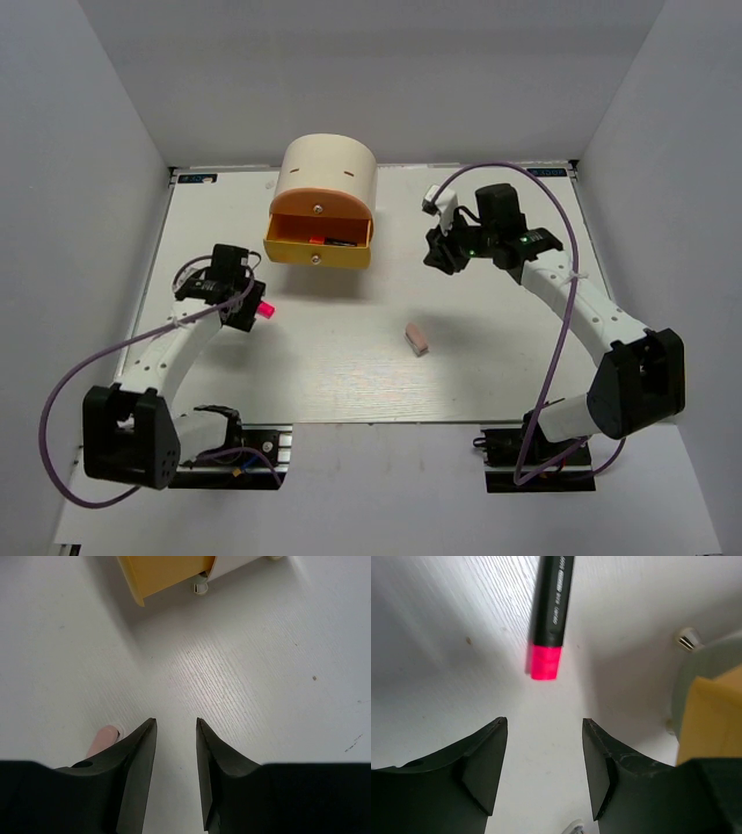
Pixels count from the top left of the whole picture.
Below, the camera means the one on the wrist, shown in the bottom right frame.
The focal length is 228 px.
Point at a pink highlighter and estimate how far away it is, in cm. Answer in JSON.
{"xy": [550, 608], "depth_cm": 18.2}
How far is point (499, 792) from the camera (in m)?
0.28
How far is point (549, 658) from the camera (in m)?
0.20
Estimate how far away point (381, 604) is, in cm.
15.0
